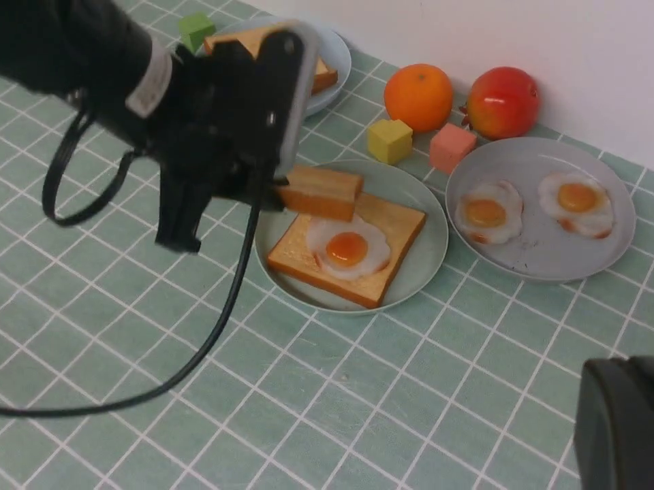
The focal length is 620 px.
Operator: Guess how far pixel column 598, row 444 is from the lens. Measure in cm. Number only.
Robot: 8.8
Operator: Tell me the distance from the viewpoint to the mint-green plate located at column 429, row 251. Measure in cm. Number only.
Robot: 58.8
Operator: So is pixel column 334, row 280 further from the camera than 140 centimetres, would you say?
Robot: no
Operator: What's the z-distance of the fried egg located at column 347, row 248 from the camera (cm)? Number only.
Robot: 57.2
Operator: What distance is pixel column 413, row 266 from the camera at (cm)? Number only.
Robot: 58.2
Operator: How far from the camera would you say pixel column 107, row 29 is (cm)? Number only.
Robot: 32.1
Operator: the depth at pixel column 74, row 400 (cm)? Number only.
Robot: 52.8
